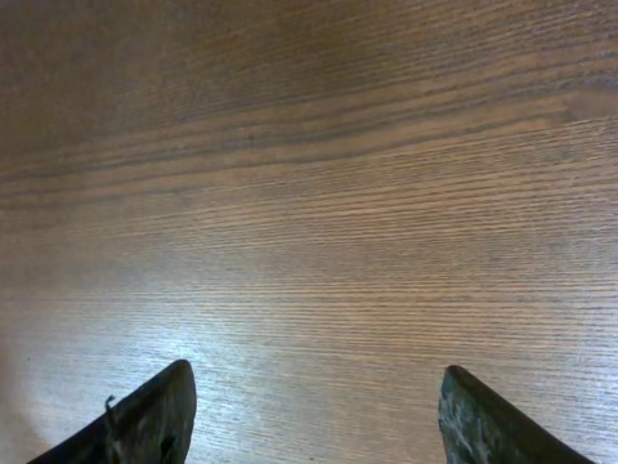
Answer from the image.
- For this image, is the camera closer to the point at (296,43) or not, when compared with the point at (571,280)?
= No.
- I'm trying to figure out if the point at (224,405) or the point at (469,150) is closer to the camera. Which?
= point at (469,150)
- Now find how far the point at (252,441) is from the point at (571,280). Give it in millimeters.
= 206
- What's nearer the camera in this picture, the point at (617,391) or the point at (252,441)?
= point at (617,391)
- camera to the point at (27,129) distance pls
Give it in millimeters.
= 289
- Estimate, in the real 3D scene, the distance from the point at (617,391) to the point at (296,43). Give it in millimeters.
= 209
